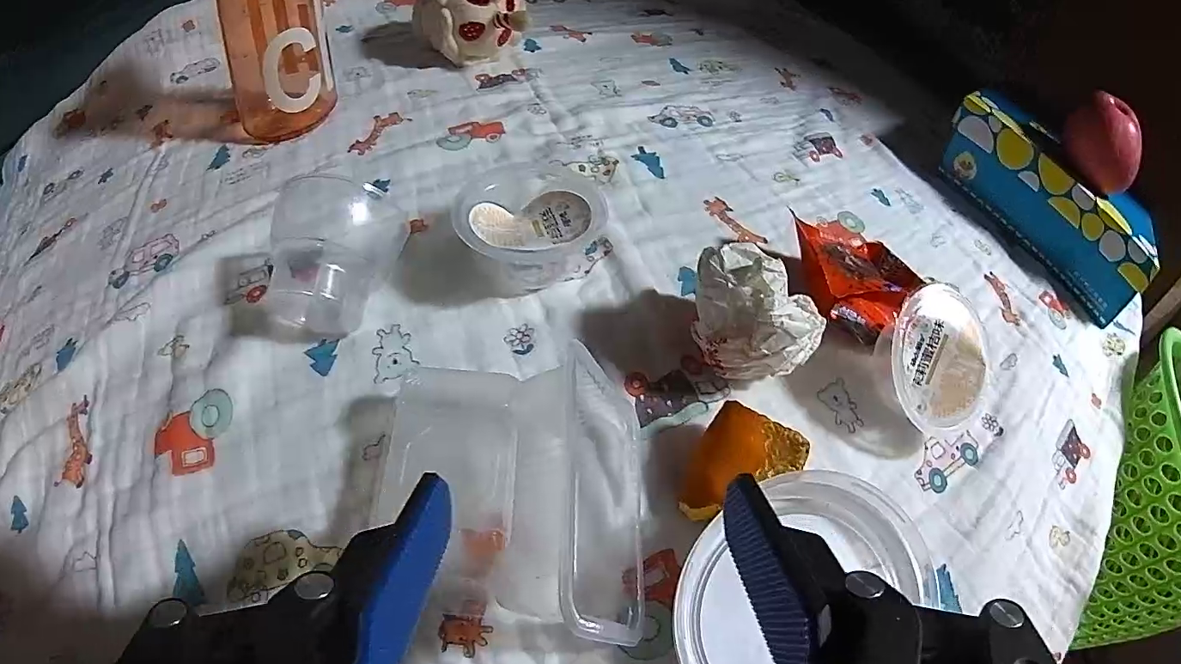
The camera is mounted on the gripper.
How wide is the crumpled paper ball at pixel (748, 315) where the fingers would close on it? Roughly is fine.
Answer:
The physical width of the crumpled paper ball at pixel (748, 315) comes out to 58 millimeters.
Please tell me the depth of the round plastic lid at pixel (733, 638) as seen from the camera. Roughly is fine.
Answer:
The round plastic lid at pixel (733, 638) is at a depth of 148 millimeters.
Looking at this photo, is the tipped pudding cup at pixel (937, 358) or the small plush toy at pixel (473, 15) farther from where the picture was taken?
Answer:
Between the tipped pudding cup at pixel (937, 358) and the small plush toy at pixel (473, 15), the greater distance from the camera belongs to the small plush toy.
